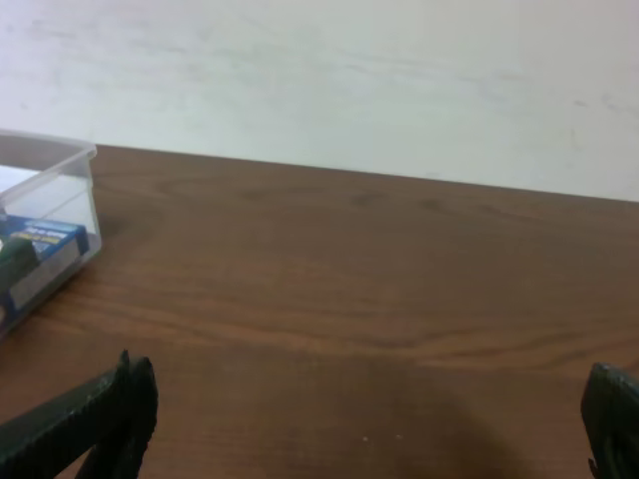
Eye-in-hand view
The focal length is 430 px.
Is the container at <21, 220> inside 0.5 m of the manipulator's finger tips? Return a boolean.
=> true
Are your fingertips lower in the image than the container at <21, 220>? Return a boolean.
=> true
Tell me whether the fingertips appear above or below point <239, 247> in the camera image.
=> below
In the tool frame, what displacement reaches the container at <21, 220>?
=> 0.253 m left / 0.046 m down / 0.214 m forward
